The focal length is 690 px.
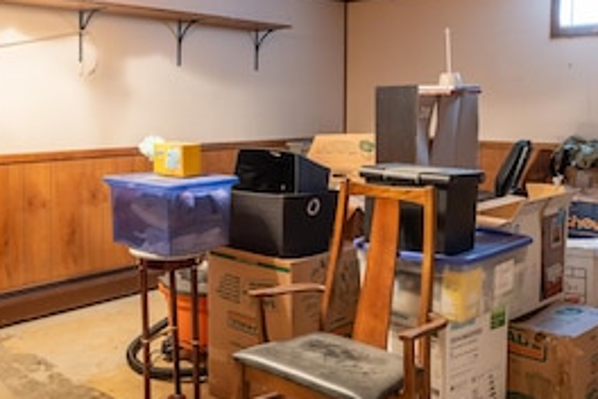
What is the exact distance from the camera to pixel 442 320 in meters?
2.42

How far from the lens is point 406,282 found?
2.69 meters

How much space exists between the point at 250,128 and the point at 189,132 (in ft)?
2.34

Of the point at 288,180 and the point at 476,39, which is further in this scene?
the point at 476,39

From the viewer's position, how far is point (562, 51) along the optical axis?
5.49 meters

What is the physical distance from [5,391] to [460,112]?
99.8 inches

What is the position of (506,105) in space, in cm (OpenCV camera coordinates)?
(160, -77, 579)

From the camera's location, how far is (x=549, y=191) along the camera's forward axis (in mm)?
3570

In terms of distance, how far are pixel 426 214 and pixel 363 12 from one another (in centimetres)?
439

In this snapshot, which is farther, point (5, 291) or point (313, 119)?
point (313, 119)

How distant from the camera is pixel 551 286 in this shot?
333 centimetres

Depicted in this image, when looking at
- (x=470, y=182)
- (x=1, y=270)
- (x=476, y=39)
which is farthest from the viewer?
(x=476, y=39)

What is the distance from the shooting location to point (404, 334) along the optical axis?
2243 millimetres

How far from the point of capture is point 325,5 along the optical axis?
6.31 metres

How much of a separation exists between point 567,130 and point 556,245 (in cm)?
244

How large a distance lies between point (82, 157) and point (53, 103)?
1.32 feet

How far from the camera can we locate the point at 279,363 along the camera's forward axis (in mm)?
2307

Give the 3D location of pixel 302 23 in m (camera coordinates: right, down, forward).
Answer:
(0.01, -1.55, 6.06)

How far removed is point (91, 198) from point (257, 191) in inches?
69.7

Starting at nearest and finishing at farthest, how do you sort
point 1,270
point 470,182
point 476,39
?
point 470,182, point 1,270, point 476,39

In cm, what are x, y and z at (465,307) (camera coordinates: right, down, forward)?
(57, 37, 262)

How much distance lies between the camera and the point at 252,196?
2955 millimetres
